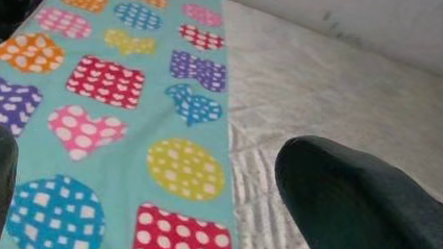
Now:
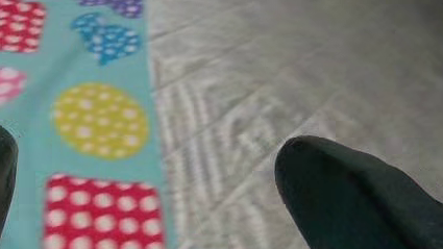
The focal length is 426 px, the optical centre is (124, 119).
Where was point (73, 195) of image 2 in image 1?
[159, 222]
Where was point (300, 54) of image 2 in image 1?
[372, 140]
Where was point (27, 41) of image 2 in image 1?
[129, 99]
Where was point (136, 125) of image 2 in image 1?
[214, 177]
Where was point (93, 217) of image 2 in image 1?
[174, 242]
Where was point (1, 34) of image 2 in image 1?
[109, 92]
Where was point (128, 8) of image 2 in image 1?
[213, 84]
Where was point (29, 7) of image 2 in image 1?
[132, 74]
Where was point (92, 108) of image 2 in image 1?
[178, 158]
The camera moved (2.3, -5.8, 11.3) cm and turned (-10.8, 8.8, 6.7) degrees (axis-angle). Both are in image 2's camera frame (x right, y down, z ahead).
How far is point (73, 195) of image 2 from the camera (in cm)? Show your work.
Same point in image 1: (159, 222)
Lens distortion: small
Without the rotation = (159, 222) rotated by (10.8, -8.8, -6.7) degrees = (100, 139)
Parallax in y = 139 - 195 = -56 px
Pixels from centre = 139 - 119 = 20 px
Depth = (focal length * move down - pixels from centre * move ahead) / parallax = (426 * (-5.8) - 20 * 11.3) / (-56) = (-2470.8 - 226) / (-56) = -2696.8 / (-56) = 48.2 cm
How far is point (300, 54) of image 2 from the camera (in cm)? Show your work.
Same point in image 1: (372, 140)
Lens distortion: small
Without the rotation = (372, 140) rotated by (10.8, -8.8, -6.7) degrees = (290, 37)
Parallax in y = 37 - 54 = -17 px
Pixels from centre = 37 - 119 = -82 px
Depth = (focal length * move down - pixels from centre * move ahead) / parallax = (426 * (-5.8) - (-82) * 11.3) / (-17) = (-2470.8 - (-926.6)) / (-17) = -1544.2 / (-17) = 90.8 cm
